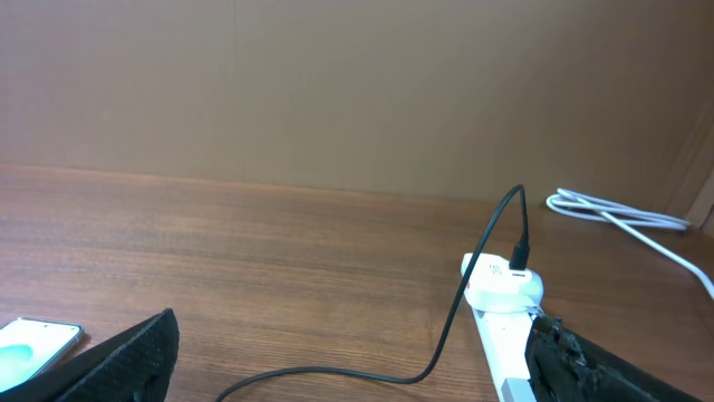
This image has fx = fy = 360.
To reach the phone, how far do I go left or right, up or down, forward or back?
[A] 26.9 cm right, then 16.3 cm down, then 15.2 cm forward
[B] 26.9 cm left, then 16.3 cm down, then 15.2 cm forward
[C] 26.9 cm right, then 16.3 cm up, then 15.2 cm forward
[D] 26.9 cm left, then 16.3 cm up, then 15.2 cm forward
[B]
